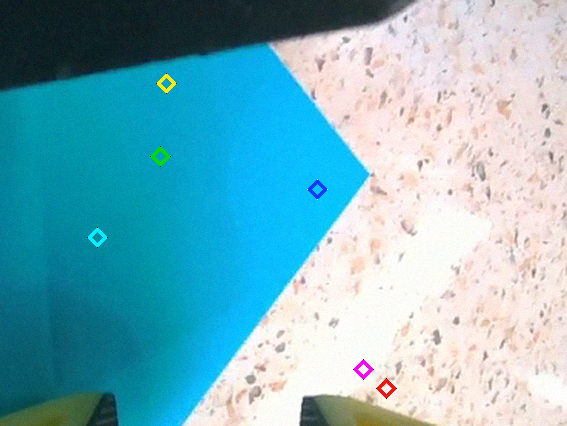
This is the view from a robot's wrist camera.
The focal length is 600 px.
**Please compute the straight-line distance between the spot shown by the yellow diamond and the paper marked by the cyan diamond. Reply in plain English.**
distance from the spot shown by the yellow diamond to the paper marked by the cyan diamond is roughly 28 mm

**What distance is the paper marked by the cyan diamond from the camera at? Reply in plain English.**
The paper marked by the cyan diamond sits 96 mm from the camera.

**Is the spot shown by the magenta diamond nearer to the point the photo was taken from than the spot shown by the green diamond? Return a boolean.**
False

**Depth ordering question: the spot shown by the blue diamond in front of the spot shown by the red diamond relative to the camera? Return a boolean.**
True

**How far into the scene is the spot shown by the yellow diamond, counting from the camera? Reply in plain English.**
In this image, the depth of the spot shown by the yellow diamond is roughly 99 mm.

